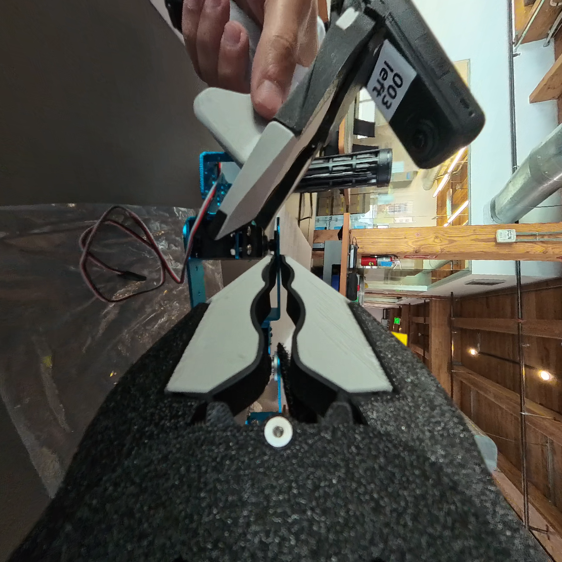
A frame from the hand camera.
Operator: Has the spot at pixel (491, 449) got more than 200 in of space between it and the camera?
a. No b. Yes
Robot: a. No
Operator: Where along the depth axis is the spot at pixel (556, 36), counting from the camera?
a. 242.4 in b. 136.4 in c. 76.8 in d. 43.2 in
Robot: b. 136.4 in
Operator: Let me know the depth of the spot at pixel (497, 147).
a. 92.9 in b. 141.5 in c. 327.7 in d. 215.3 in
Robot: b. 141.5 in
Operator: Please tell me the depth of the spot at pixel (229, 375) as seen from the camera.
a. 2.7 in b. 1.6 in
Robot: a. 2.7 in
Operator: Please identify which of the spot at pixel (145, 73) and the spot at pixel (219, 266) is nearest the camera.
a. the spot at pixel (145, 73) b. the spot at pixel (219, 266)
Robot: a. the spot at pixel (145, 73)
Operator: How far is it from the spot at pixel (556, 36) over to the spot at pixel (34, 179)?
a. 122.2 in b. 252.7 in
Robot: b. 252.7 in
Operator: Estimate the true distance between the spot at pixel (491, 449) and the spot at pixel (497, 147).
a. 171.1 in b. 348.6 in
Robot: a. 171.1 in
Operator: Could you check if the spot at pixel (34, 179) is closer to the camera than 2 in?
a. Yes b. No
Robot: b. No
